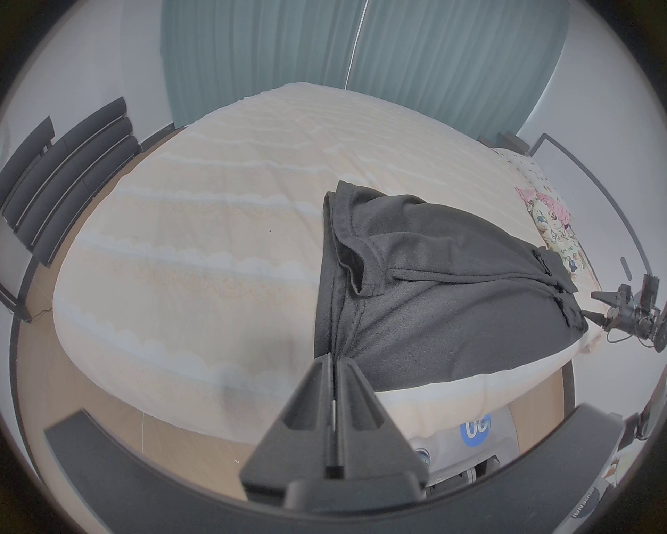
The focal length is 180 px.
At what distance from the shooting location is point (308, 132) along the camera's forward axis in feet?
0.959

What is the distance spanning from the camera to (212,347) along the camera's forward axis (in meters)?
0.095

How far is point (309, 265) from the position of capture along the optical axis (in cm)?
14.0

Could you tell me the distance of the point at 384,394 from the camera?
99mm

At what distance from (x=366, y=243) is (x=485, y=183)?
1.675 feet

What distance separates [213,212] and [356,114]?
1.745ft

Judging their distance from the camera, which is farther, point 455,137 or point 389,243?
point 455,137

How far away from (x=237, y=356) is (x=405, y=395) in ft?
0.367

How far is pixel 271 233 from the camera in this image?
5.91 inches

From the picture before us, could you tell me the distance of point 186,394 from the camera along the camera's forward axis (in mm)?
76

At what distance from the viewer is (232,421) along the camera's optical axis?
7.5 cm

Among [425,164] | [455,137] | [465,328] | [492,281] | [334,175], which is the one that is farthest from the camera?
[455,137]

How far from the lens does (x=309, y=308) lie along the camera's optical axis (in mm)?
122

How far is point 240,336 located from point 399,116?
888 mm

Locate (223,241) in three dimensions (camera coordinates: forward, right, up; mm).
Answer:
(137, -92, 21)

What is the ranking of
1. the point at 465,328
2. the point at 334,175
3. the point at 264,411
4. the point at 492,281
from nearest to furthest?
the point at 264,411 < the point at 465,328 < the point at 492,281 < the point at 334,175

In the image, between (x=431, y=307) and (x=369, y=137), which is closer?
(x=431, y=307)

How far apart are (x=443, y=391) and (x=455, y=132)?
4.446 feet

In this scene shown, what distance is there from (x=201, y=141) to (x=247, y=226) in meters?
0.240

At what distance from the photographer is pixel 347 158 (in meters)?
0.252

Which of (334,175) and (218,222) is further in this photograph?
(334,175)

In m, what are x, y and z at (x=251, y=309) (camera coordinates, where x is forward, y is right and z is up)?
(0.113, -0.055, -0.029)

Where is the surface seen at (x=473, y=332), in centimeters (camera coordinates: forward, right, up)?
(12.8, 12.4, -5.8)
